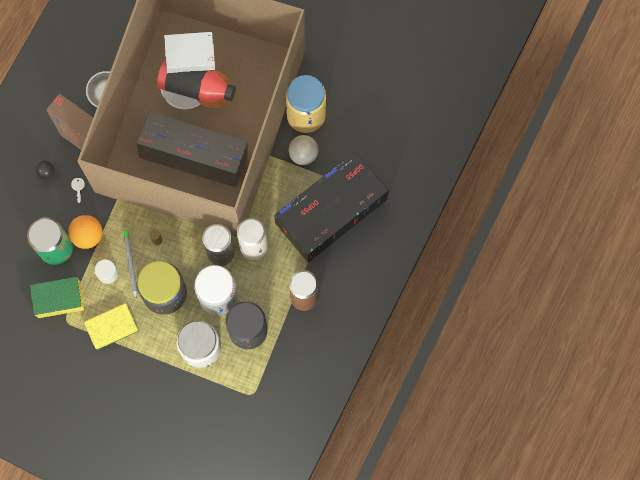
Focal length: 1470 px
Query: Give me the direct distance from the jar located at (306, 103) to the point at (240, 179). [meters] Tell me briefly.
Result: Approximately 0.2 m.
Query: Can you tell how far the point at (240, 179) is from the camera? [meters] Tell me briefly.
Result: Close to 2.9 m.
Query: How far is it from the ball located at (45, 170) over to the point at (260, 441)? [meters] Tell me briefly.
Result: roughly 0.7 m
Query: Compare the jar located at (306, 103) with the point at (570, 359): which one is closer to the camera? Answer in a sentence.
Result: It looks like the jar located at (306, 103) is nearer.
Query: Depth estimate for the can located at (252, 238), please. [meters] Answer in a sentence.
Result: I'd say 2.7 m.
